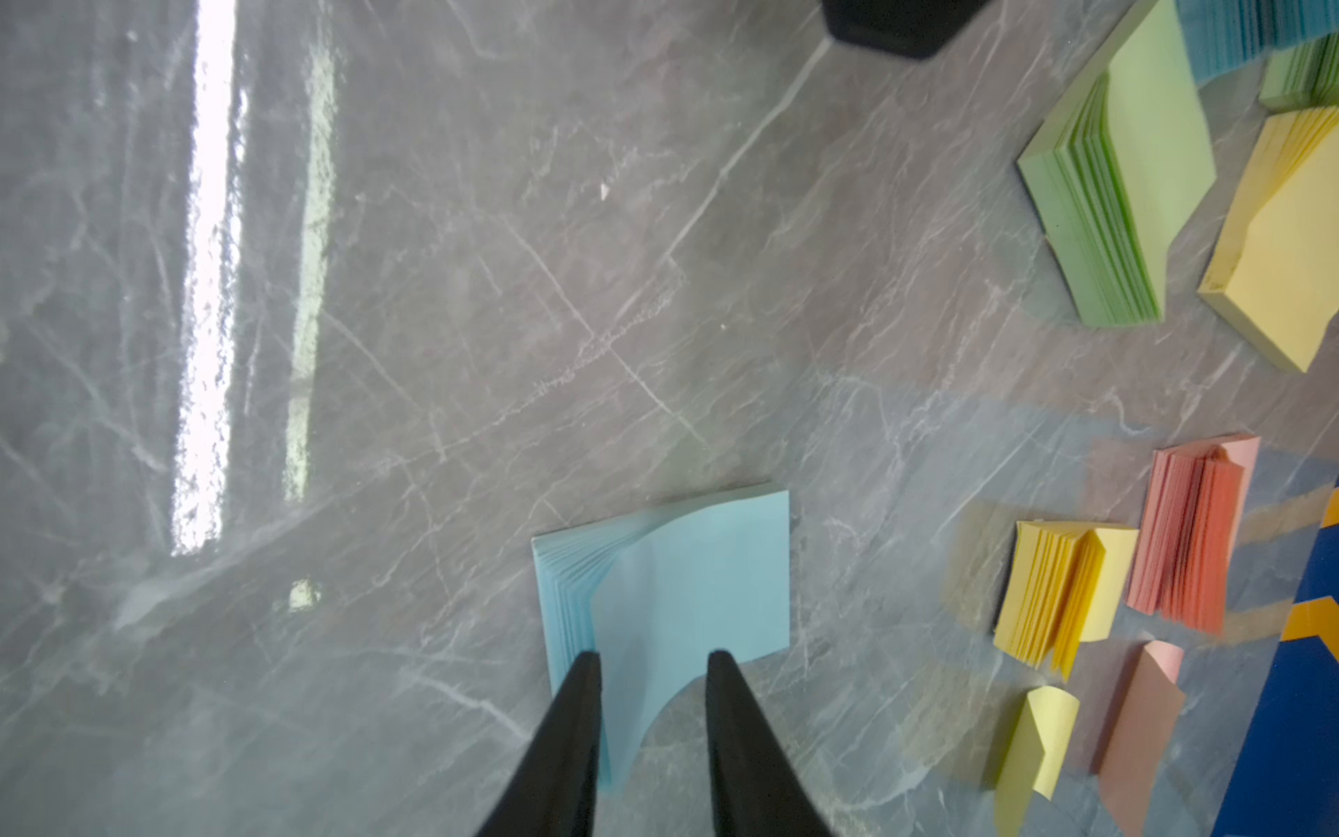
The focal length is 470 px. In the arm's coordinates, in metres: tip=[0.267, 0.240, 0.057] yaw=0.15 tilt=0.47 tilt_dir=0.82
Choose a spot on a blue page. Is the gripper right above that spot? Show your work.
Blue page: at (653, 646)
Where the gripper would land: (601, 567)
Gap right in the image ≈ 0.011 m
Gap up in the image ≈ -0.017 m
Image right, in the arm's axes = (cos(yaw), sin(yaw)) = (cos(0.15), sin(0.15)) = (0.989, 0.149)
Image up, in the arm's axes = (-sin(yaw), cos(yaw)) = (-0.149, 0.989)
Move = gap right × image right + gap up × image up = 0.011 × (0.989, 0.149) + (-0.017) × (-0.149, 0.989) = (0.013, -0.015) m
Goal = tip + move = (0.267, 0.240) + (0.013, -0.015) = (0.280, 0.225) m
Length of the move = √(0.013² + (-0.015)²) = 0.01985 m
Lined up (within 0.02 m)? 0.01985 < 0.02, so yes
